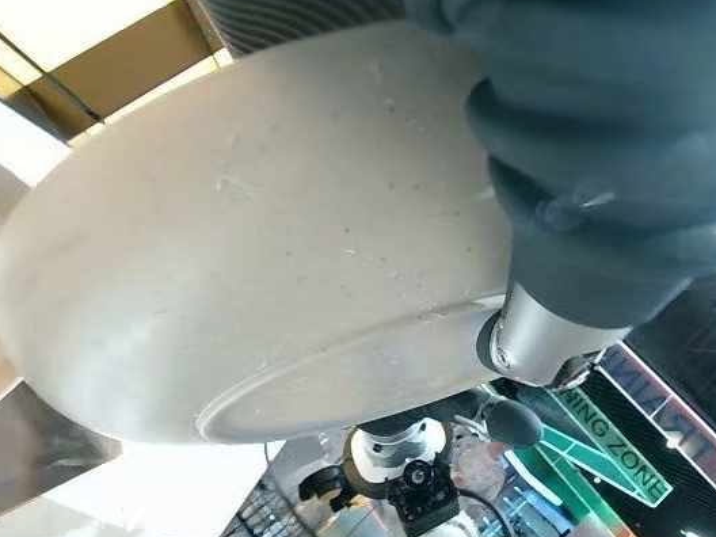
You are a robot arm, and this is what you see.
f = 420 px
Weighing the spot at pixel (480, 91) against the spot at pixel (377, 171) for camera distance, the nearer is the spot at pixel (480, 91).
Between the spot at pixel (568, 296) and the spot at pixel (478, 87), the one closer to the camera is the spot at pixel (478, 87).
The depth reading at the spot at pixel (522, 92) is seven centimetres.
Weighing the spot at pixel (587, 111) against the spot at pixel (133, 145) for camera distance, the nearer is the spot at pixel (587, 111).
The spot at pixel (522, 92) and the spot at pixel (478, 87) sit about one centimetre from each other.
